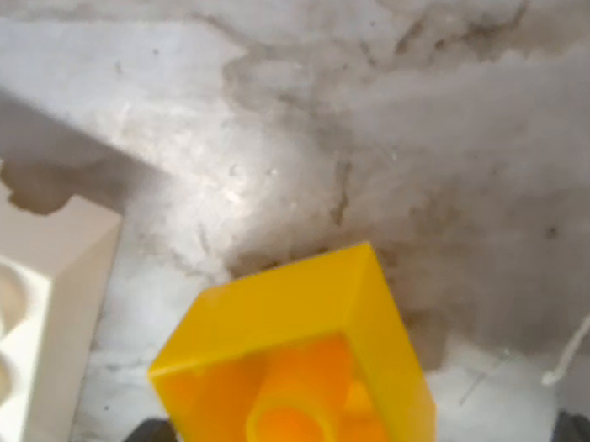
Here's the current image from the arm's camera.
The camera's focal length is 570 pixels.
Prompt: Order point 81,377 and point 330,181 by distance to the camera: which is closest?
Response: Point 330,181.

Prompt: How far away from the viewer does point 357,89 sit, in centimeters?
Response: ~8.4 cm.

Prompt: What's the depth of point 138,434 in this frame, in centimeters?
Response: ~9.6 cm.

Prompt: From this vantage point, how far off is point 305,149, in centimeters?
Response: ~9.1 cm.

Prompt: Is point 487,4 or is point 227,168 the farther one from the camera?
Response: Point 227,168.

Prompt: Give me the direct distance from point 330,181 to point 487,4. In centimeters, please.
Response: ~3.6 cm.

